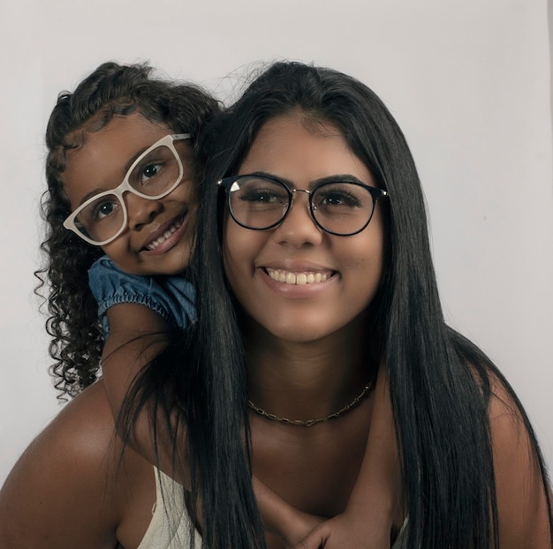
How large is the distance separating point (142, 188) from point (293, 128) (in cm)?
65

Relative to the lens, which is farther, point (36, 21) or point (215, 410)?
point (36, 21)

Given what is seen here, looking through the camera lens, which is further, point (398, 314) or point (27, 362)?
point (27, 362)

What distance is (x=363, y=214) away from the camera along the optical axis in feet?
7.34

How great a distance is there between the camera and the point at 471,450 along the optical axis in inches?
95.8

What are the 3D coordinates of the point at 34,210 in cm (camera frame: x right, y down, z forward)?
(-95, -25, 402)

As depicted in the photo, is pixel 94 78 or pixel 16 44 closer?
pixel 94 78

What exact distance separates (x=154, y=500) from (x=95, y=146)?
96 cm

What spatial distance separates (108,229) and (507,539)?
133 centimetres

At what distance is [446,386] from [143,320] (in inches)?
33.2

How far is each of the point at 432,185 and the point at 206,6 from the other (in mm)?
1188

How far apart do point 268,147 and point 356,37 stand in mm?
2129

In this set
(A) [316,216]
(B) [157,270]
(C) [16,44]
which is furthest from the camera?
(C) [16,44]

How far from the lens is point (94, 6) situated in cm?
408

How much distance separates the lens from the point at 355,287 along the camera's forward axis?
2.28 metres

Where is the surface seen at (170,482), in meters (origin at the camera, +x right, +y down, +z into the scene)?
(-0.25, 0.50, 2.45)

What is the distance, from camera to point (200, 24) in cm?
415

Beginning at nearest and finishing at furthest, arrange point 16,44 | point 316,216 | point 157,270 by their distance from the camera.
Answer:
point 316,216, point 157,270, point 16,44

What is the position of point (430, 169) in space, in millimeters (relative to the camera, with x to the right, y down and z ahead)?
(642, -436, 4266)

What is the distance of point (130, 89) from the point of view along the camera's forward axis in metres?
2.90

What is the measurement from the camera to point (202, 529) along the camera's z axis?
7.89 ft

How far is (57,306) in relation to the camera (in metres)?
3.32

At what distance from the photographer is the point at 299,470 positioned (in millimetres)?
2533
